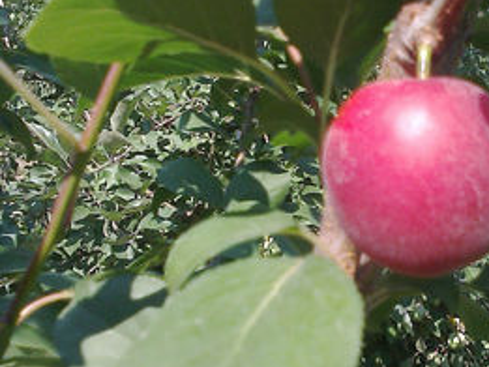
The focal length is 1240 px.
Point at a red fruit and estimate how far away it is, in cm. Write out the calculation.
Location: (422, 173)
Edge pixels: (364, 87), (478, 257)
Size in the image = √((478 - 364)² + (257 - 87)²) = 205 px
Real size ≈ 5.7 cm
Distance = focal length · real size / size in the image = 1240 · 5.7 / 205 = 34.5 cm
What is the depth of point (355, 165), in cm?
34.9
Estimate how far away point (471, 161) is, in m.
0.35
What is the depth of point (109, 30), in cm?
35.0
